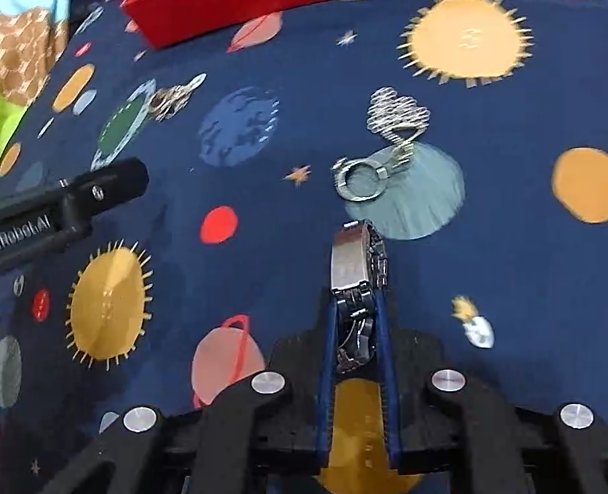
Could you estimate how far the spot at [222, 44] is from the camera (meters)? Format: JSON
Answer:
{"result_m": 0.257}
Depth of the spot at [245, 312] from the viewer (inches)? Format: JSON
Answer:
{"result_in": 6.8}
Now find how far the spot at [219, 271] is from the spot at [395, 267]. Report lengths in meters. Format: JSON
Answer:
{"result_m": 0.078}
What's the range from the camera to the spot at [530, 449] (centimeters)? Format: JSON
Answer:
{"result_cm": 6.4}
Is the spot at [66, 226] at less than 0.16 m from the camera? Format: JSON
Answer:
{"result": true}
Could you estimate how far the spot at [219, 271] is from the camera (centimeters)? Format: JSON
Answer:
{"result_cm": 18.5}
